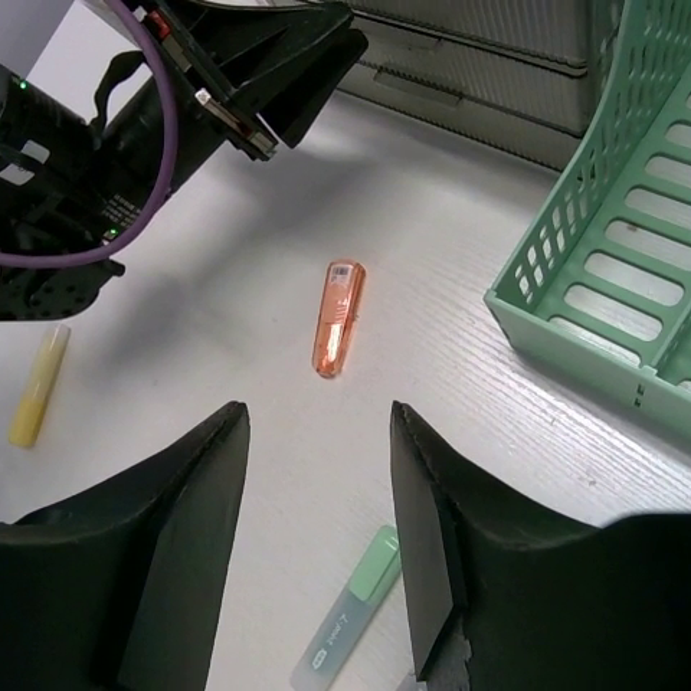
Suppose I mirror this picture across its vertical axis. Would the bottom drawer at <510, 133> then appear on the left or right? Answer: left
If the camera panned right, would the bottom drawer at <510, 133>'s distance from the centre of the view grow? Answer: no
